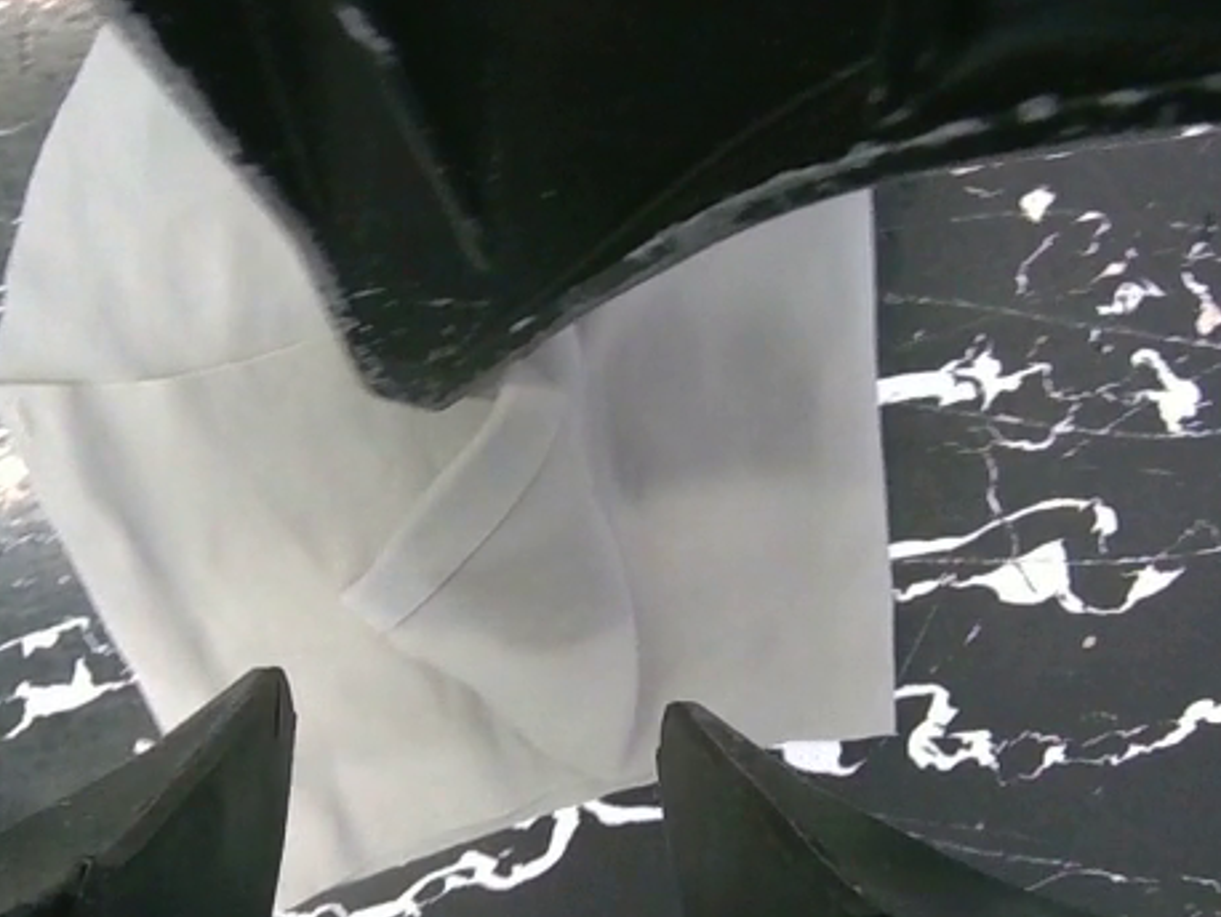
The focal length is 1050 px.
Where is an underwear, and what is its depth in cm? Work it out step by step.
Location: (491, 547)
Edges: (5, 429), (890, 614)
Span in pixels = sqrt((890 - 5)^2 + (614 - 429)^2) = 904 px
Actual span ≈ 18.9 cm
Distance from the camera = focal length * actual span / span in pixels = 1050 * 18.9 / 904 = 22.0 cm
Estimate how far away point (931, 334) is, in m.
0.218
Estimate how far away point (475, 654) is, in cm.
22.4
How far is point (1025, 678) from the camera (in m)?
0.240
